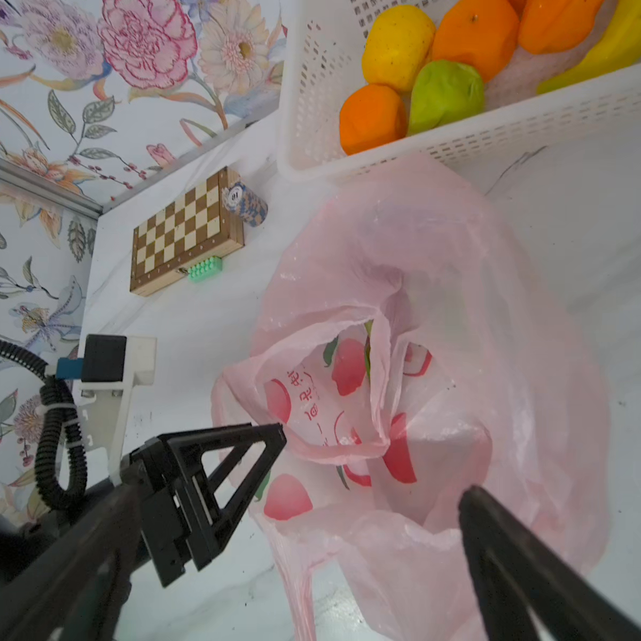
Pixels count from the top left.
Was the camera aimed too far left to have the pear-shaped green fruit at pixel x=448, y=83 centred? yes
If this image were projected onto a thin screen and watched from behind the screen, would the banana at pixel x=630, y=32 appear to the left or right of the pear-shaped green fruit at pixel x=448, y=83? left
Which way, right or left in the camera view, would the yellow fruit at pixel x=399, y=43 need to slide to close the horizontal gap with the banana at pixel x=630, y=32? right
